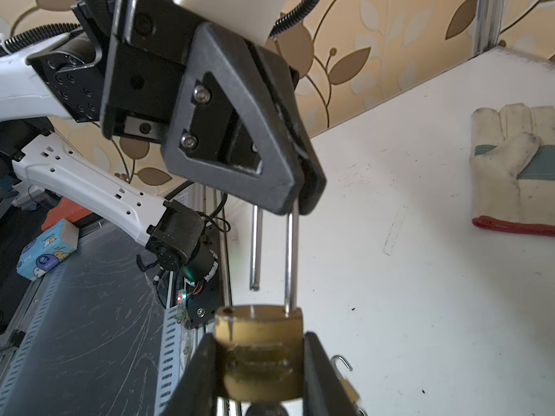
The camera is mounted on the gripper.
Prompt: Say whether the spot at [427, 411] is located less than 200 millimetres from the camera that shot this.
Response: No.

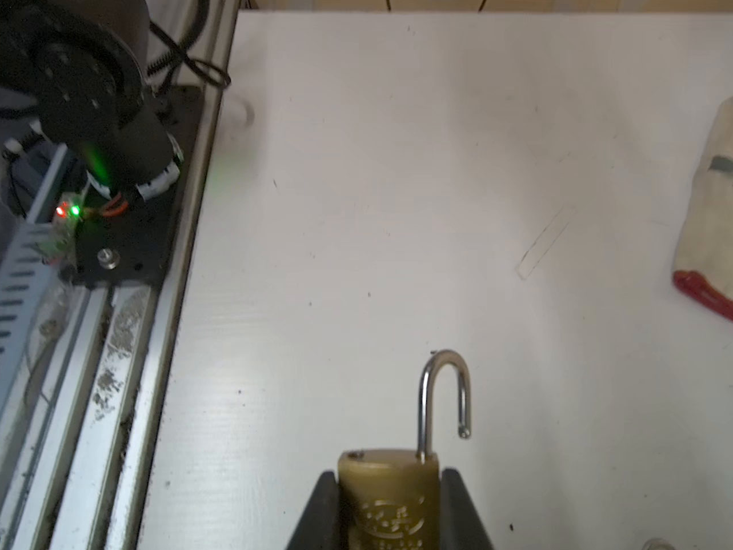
Prompt: Say whether the spot at [305, 439] is located less than 600 millimetres from the camera that shot this.
Response: Yes.

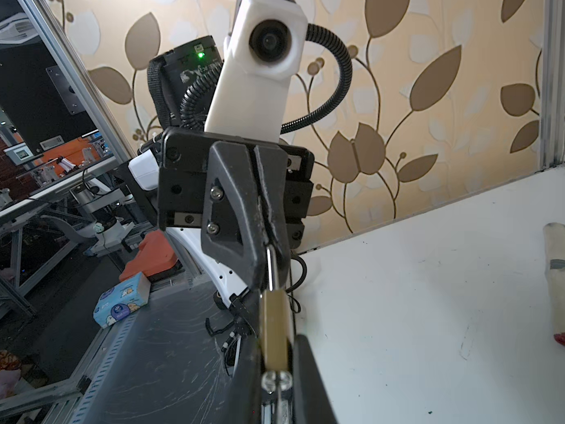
Prompt: Say whether the spot at [504, 15] is located less than 400 millimetres from the camera that shot this.
Response: No.

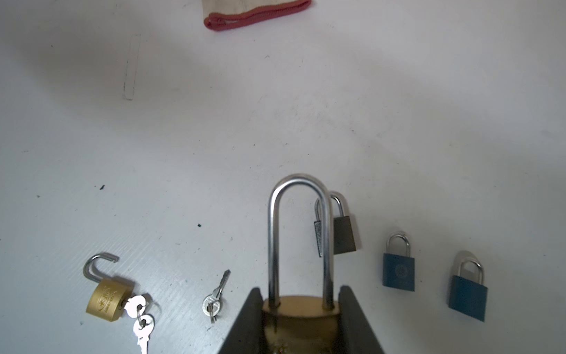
Prompt: Say whether the spot at [255, 217] is located less than 100 millimetres from the camera that shot this.
Response: No.

